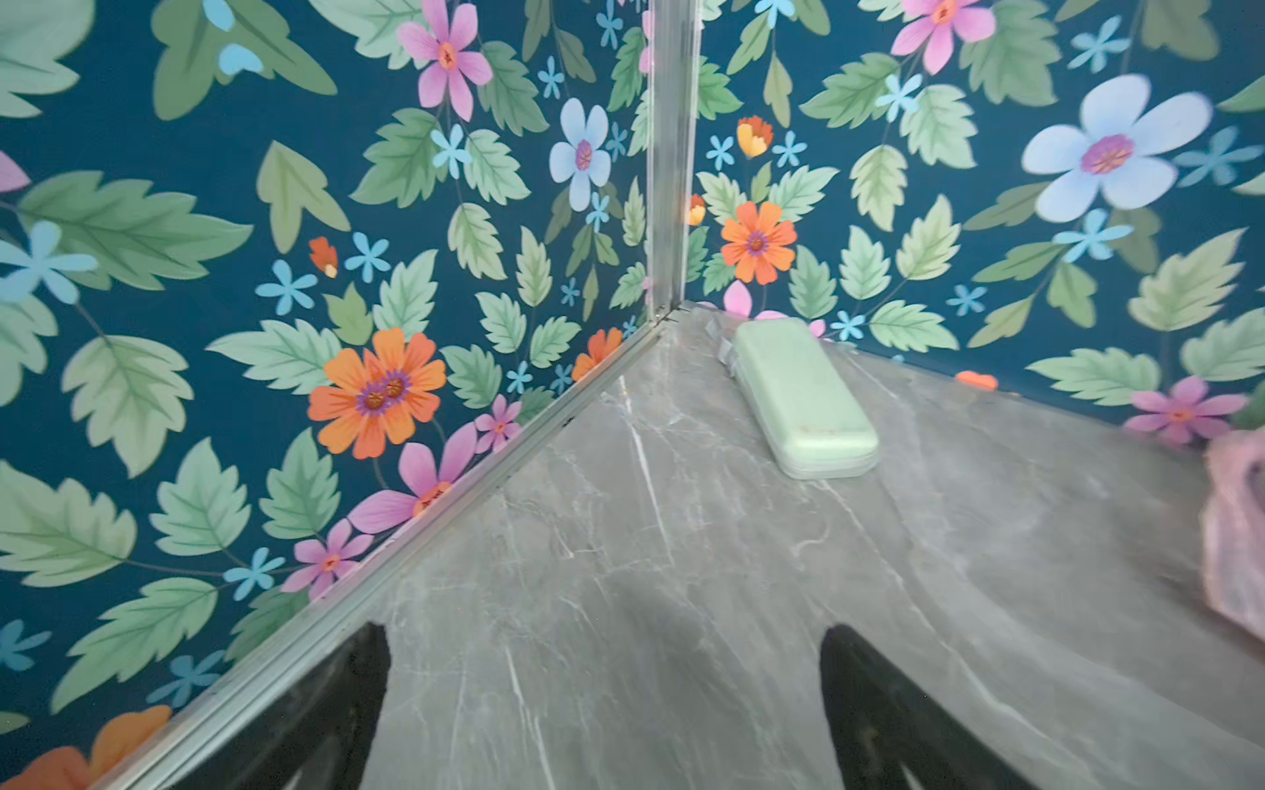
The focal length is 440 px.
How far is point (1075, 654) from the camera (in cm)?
24.0
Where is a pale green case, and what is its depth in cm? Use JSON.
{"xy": [801, 397], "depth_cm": 34.5}
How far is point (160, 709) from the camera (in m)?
0.284
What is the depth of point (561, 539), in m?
0.316
